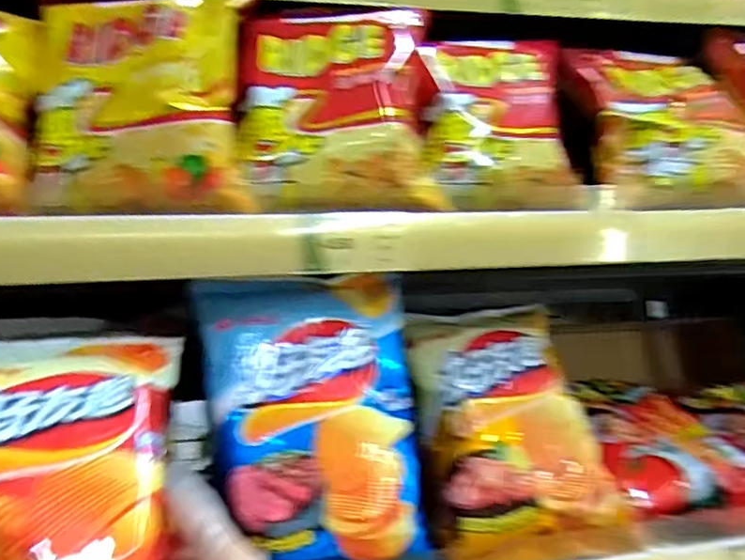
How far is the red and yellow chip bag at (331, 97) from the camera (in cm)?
42.6
